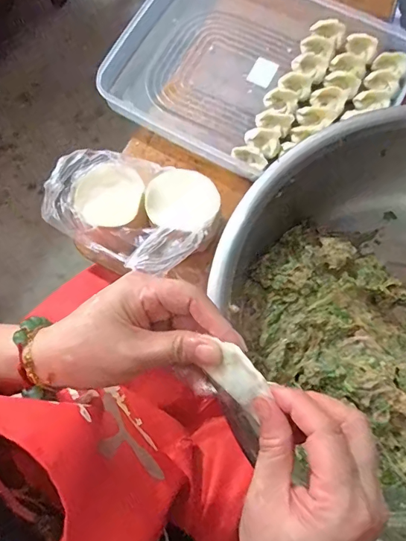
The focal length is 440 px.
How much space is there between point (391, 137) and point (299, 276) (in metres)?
0.156

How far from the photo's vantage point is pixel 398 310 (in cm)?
48.6

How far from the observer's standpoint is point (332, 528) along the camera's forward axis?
0.691 feet

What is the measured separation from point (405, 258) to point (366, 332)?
0.489 feet

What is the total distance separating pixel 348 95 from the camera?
543 millimetres

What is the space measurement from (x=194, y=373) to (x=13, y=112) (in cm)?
111.7

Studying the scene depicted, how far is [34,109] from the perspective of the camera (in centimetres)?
116.4

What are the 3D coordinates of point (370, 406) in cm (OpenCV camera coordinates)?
(15.4, 12.6, 40.4)

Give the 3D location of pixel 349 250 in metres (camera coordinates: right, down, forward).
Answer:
(0.143, -0.019, 0.433)

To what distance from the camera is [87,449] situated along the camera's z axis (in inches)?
9.26

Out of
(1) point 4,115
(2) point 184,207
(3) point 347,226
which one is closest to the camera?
(2) point 184,207

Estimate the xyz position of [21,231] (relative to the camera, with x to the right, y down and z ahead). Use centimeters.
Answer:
(-47.8, -10.2, 113.3)

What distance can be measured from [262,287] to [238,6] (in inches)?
16.16

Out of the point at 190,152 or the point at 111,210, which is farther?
the point at 190,152

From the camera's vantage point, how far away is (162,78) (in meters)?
0.583

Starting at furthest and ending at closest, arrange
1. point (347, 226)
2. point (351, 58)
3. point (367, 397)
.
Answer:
point (351, 58), point (347, 226), point (367, 397)

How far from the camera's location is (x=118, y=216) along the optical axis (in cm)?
46.1

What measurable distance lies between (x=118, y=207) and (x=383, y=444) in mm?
353

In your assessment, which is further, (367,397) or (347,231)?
(347,231)

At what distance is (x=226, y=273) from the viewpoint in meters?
0.378

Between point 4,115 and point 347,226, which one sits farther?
point 4,115

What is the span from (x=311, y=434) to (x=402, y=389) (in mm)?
227

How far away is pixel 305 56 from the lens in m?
0.557
